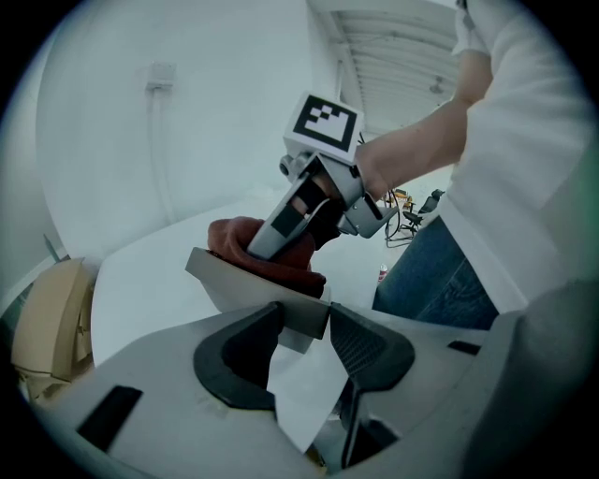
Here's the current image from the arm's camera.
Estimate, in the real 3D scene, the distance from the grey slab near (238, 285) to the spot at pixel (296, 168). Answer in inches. It's about 4.6 inches.
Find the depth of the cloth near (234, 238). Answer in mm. Approximately 134 millimeters.
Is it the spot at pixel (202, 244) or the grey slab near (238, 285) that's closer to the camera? That's the grey slab near (238, 285).
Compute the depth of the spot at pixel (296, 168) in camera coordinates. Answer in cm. Around 12.6 centimeters.
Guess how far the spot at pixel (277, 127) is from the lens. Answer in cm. The spot at pixel (277, 127) sits about 71.3 centimeters away.
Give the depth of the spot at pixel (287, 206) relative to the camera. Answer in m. 0.126 meters from the camera.
